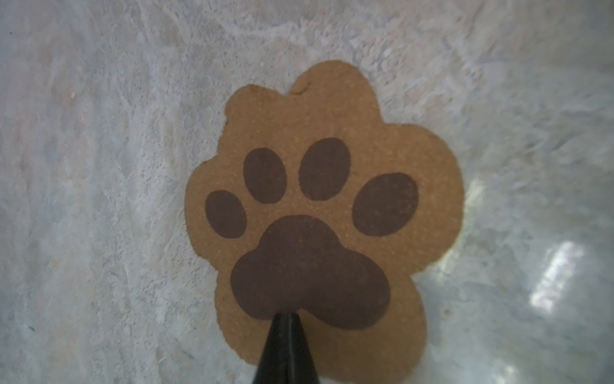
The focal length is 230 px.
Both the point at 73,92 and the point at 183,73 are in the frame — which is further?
the point at 73,92

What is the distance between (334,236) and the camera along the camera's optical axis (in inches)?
3.64

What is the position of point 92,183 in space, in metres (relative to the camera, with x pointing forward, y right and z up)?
(0.141, -0.146, 0.006)

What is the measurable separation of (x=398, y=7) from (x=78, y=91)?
0.200 m

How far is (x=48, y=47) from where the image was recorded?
15.5cm

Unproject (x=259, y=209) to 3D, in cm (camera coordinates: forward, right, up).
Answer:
(10.1, -2.2, -0.8)

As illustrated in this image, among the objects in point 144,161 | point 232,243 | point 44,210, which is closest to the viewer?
point 232,243

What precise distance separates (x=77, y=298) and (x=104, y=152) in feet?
0.330

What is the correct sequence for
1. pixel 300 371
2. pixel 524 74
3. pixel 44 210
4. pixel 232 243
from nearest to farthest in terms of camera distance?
1. pixel 300 371
2. pixel 524 74
3. pixel 232 243
4. pixel 44 210

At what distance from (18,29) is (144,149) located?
177mm

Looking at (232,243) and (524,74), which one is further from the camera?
(232,243)

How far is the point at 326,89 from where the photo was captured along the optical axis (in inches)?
3.77

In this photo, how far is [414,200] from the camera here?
0.278ft

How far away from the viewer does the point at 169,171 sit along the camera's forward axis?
0.403ft

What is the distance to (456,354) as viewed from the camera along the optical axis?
0.285ft

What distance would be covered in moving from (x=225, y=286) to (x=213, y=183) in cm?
4.8

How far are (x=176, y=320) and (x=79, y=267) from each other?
92 millimetres

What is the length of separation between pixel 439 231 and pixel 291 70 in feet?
0.280

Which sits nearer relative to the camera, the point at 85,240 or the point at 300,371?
the point at 300,371

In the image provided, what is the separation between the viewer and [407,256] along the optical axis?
0.086 metres

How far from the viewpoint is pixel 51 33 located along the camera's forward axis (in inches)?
6.07

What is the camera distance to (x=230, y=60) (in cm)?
11.2

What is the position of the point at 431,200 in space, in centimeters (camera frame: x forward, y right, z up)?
(8.4, 4.3, -0.3)
